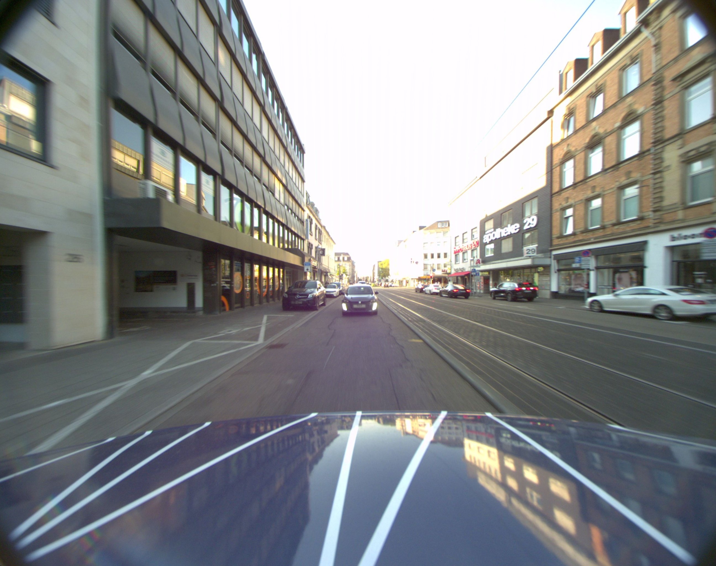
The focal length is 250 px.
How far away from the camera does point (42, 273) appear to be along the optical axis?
5396mm

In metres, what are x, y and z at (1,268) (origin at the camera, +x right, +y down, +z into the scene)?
(-8.41, -0.40, 5.91)

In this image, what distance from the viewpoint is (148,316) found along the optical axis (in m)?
11.5

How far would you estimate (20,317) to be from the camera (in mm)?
5949

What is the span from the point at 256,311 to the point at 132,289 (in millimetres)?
5555

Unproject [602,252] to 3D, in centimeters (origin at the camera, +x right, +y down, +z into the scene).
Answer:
(1643, -225, 1696)

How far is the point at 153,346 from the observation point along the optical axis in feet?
22.1

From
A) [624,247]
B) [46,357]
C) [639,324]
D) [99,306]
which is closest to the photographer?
[46,357]

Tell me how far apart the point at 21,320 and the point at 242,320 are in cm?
614

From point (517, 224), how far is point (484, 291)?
10.5 m

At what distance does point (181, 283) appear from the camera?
1172 cm

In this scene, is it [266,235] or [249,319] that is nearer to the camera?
[249,319]

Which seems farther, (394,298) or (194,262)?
(394,298)

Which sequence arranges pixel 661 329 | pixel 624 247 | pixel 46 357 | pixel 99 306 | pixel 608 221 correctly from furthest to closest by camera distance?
pixel 608 221 > pixel 624 247 > pixel 661 329 > pixel 99 306 > pixel 46 357

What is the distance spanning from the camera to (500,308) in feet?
51.7

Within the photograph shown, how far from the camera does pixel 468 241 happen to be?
127ft

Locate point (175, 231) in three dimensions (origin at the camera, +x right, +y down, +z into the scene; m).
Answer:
(-5.18, -1.54, 7.09)

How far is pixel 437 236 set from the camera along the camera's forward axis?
71.8 m

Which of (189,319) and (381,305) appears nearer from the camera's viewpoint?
(189,319)

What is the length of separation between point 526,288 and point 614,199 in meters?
7.53

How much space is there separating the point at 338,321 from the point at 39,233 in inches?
335

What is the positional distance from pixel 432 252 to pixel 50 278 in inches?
2861

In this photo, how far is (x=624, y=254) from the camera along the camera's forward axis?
15731 mm
